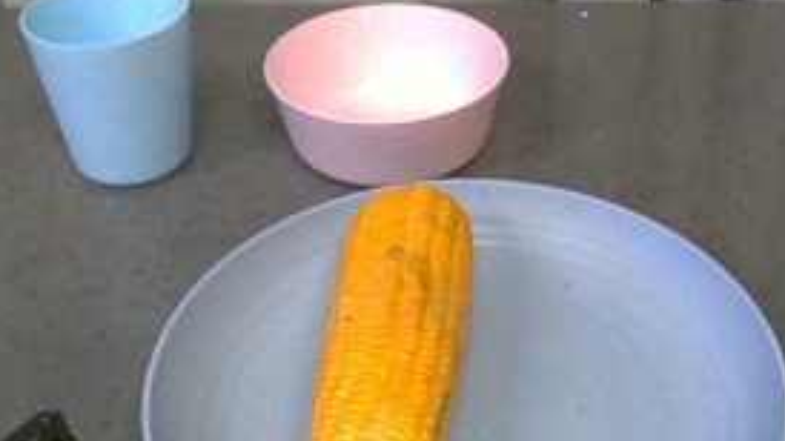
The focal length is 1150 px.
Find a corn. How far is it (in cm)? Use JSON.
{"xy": [388, 367], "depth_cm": 37.6}
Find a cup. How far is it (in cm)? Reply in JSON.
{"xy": [90, 67], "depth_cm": 50.4}
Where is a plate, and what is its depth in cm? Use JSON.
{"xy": [625, 405], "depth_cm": 41.7}
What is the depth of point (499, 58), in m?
0.567
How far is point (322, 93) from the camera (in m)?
0.596
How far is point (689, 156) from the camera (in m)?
0.567
